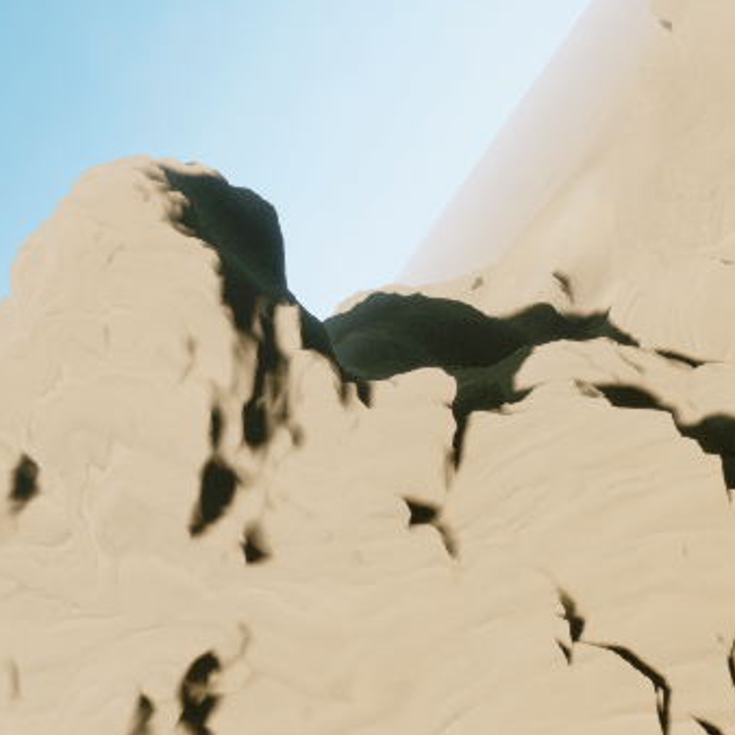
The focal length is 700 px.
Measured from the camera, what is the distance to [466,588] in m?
24.2

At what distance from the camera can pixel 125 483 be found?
84.9 feet

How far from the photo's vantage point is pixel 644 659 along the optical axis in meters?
20.3

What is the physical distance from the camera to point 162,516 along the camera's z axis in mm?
25736

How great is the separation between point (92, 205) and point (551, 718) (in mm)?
26093

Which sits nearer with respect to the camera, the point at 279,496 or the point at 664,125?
the point at 279,496

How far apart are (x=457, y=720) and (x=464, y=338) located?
1549 inches

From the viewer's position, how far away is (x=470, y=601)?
77.6 feet

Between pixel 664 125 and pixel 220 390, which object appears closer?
pixel 220 390

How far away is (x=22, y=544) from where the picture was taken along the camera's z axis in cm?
2995

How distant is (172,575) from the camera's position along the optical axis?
1015 inches

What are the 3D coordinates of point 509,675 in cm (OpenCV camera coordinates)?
(390, 853, 2115)

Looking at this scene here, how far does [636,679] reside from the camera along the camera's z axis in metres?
19.6

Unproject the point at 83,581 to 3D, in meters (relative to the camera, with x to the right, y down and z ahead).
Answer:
(-11.57, 8.46, 28.51)

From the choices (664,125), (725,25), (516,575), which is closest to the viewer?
(516,575)

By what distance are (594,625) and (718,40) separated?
64.1m

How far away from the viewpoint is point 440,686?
74.2 feet

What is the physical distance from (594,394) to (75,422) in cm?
2201

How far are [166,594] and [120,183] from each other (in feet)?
57.7

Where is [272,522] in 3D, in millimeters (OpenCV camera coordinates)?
(-3755, 5769, 27267)

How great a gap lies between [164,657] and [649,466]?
1727 centimetres

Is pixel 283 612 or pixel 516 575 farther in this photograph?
pixel 283 612

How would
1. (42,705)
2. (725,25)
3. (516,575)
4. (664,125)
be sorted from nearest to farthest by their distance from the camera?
(516,575) < (42,705) < (725,25) < (664,125)
